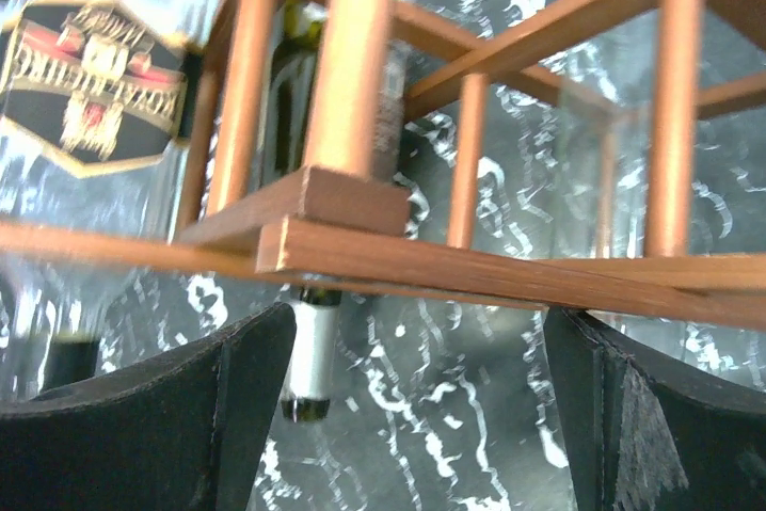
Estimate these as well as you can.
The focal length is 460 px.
Q1. The wooden wine rack at <316, 225> is the target. Which way does the bottle at <86, 158> have to move in the image to reach it, right or left? Return JSON.
A1. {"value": "right"}

Q2. If a person carried the wooden wine rack at <316, 225> to the bottle at <86, 158>, would they be moving it farther from the camera or closer to the camera? Return JSON.
A2. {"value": "farther"}

